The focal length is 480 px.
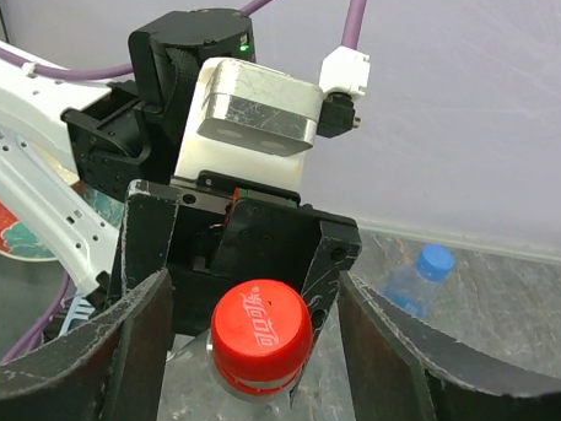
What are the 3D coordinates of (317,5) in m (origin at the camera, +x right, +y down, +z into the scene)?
(0.045, -0.253, 0.598)

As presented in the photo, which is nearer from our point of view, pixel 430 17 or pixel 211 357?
pixel 211 357

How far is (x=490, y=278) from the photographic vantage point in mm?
761

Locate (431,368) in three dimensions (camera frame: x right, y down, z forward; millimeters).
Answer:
(25, 26, 79)

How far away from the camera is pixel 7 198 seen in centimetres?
45.7

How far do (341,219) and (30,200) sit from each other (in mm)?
350

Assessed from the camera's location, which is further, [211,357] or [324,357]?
[324,357]

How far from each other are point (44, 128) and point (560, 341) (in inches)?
28.45

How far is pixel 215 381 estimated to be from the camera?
16.1 centimetres

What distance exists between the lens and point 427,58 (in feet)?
2.101

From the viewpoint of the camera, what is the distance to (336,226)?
222mm

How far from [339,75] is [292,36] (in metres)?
0.467

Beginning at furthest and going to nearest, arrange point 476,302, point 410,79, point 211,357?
point 476,302, point 410,79, point 211,357

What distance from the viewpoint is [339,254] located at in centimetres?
22.0

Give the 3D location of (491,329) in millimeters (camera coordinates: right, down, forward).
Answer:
(303, 171, 694)

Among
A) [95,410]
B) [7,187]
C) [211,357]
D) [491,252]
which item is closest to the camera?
[95,410]

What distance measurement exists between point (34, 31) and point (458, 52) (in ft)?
1.855

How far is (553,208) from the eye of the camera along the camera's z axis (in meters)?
0.818

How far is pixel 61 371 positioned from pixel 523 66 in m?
0.700

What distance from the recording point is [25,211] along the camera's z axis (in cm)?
45.7

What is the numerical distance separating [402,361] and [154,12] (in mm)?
627

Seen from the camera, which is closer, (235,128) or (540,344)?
(235,128)

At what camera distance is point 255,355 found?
130mm
